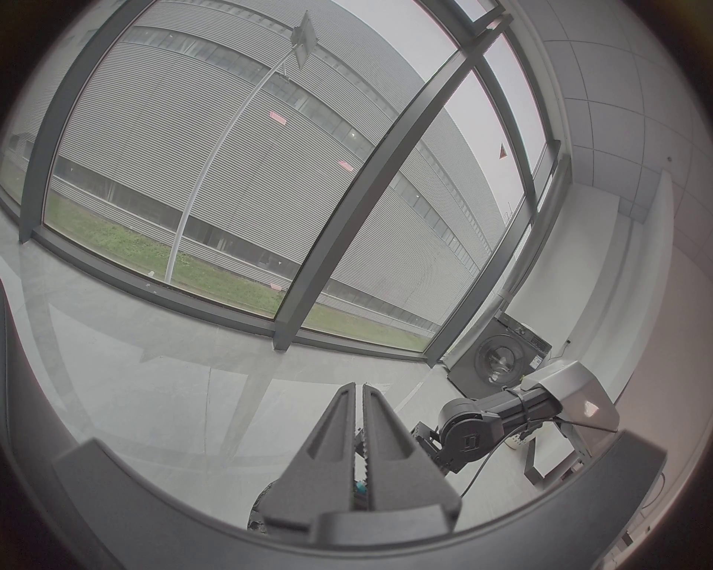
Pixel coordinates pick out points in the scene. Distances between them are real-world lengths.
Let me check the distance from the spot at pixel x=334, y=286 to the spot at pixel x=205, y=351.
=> Roughly 26 inches
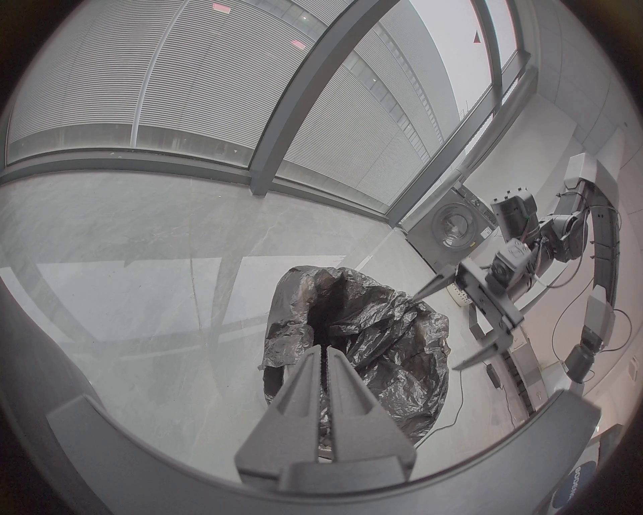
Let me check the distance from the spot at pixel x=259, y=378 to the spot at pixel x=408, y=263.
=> Roughly 51 inches
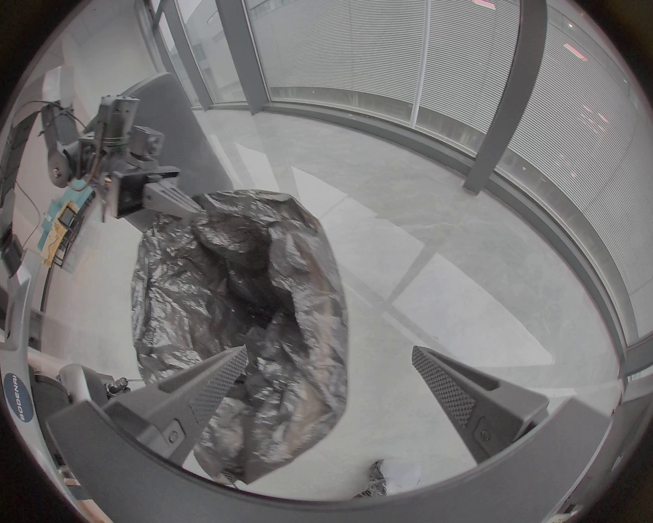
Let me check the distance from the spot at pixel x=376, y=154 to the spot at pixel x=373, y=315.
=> Roughly 24 inches
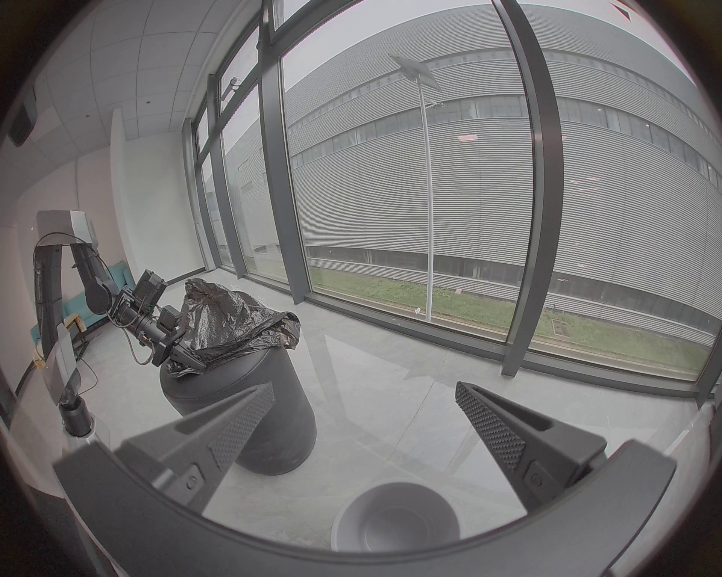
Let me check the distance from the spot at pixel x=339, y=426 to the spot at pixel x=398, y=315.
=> Roughly 27 inches
